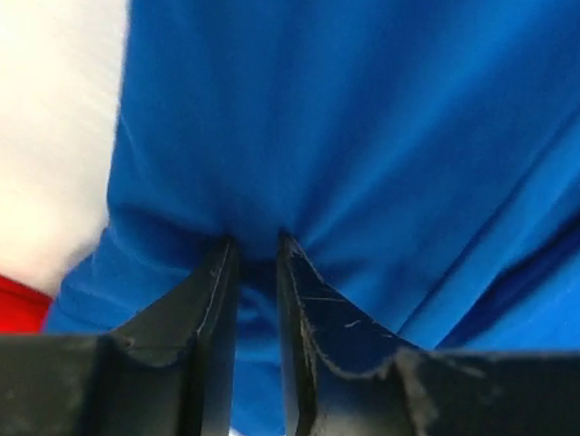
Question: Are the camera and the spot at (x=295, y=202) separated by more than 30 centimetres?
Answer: no

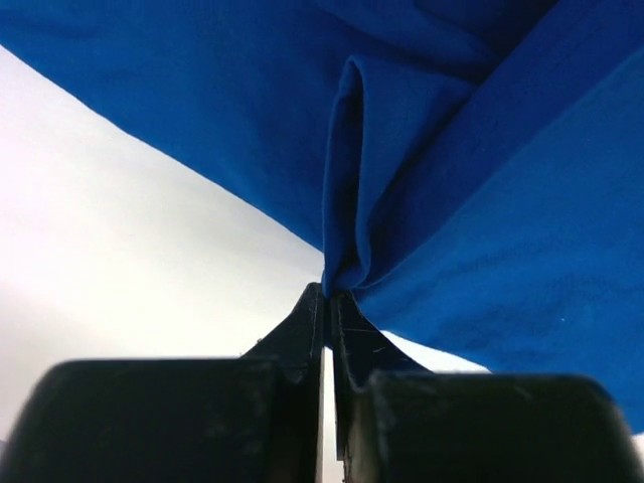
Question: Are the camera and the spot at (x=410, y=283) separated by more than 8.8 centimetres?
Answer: yes

